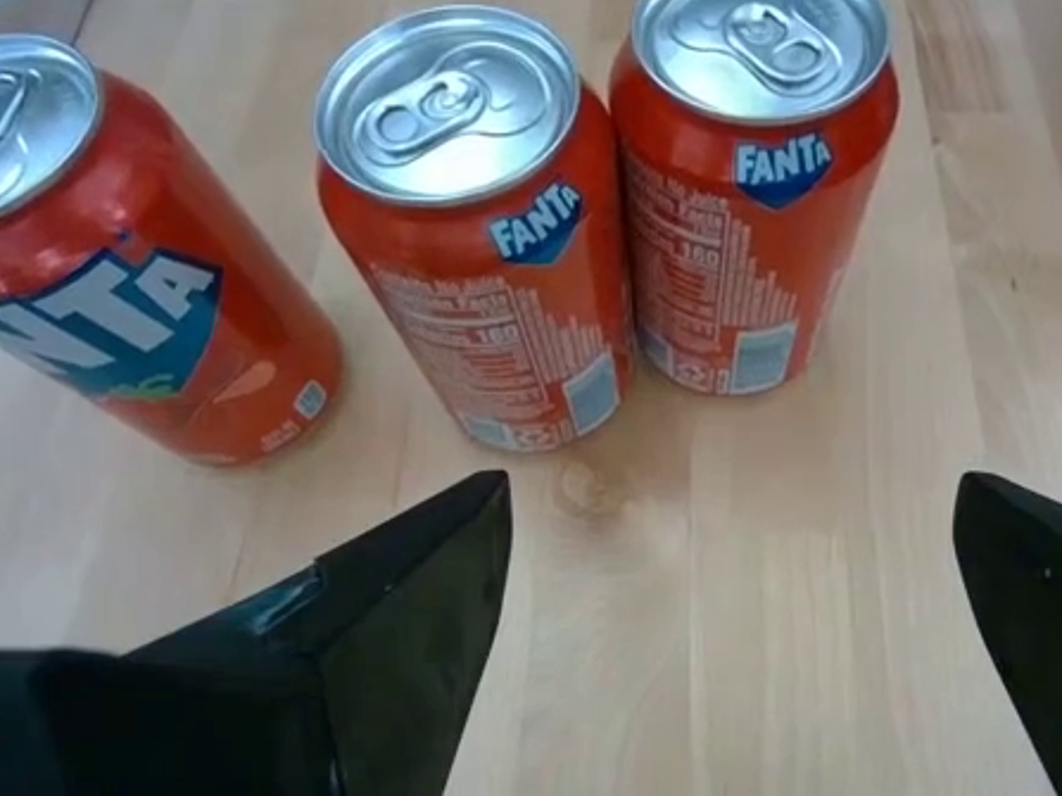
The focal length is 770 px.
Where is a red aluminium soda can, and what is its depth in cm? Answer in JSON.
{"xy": [58, 222], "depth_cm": 15.7}
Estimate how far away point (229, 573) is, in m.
0.244
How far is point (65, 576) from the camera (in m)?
0.245
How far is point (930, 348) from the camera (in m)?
0.266
